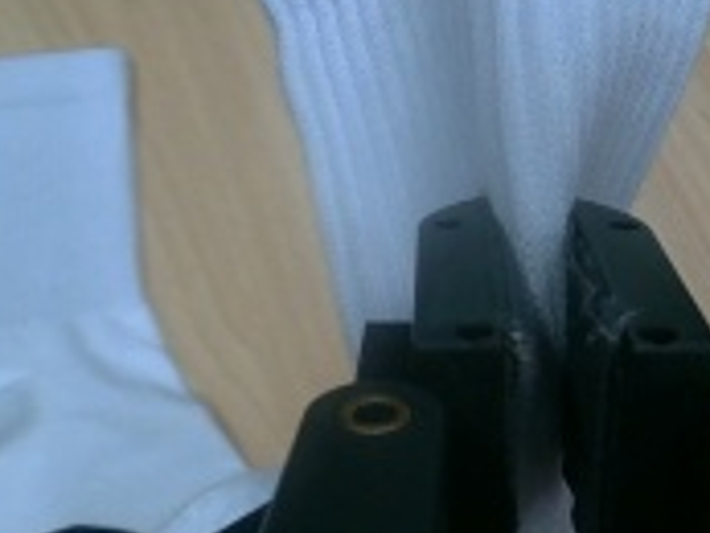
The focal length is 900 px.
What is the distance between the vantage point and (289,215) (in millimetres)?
319

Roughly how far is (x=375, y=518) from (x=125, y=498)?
9.44 inches

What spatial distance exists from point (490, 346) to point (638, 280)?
19 mm

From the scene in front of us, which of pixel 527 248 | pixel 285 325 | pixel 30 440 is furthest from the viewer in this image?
pixel 285 325

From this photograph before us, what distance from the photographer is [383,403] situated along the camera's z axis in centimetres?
7.4

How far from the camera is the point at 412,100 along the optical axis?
126 mm

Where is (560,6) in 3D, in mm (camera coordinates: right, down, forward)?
(26, -32, 108)

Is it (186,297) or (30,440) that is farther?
(186,297)

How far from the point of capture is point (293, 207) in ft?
1.051

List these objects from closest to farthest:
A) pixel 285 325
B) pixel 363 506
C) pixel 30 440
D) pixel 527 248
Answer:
pixel 363 506 < pixel 527 248 < pixel 30 440 < pixel 285 325

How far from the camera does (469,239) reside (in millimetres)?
99

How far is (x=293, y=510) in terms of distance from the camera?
62 millimetres

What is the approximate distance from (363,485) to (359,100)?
0.255 feet

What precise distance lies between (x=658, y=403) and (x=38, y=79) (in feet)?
0.967

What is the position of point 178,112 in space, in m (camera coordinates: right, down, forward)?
(-0.063, -0.056, 0.328)

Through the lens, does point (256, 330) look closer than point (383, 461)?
No

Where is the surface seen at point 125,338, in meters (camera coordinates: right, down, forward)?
(-0.073, 0.023, 0.298)

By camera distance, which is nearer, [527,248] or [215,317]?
[527,248]

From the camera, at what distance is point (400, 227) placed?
0.429 feet

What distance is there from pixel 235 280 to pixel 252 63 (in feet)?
0.279

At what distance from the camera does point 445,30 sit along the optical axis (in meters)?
0.119

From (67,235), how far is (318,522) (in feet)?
0.867

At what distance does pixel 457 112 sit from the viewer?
12.1 cm
